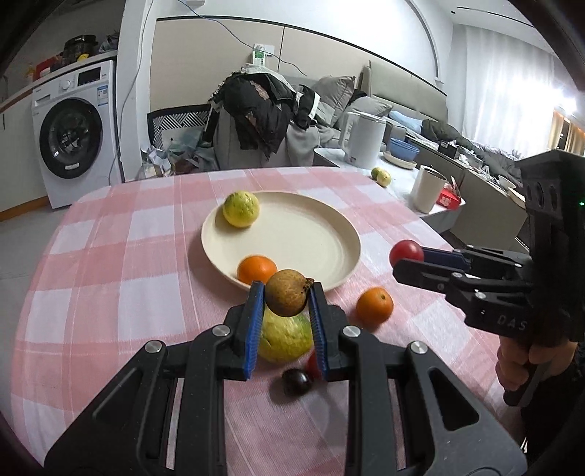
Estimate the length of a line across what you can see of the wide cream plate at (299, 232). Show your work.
Actual size ≈ 19.7 cm
Edge pixels: (201, 238), (360, 242)
Apparent size = √((360 - 201)² + (242 - 238)²) = 159 px
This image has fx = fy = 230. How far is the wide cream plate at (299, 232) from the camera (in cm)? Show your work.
Depth = focal length × actual size / apparent size = 230 × 19.7 / 159 = 28.5 cm
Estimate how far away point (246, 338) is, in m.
0.077
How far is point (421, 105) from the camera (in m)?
2.174
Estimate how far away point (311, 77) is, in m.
1.674
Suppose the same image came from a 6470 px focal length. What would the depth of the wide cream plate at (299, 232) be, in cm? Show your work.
Depth = focal length × actual size / apparent size = 6470 × 19.7 / 159 = 801.6 cm
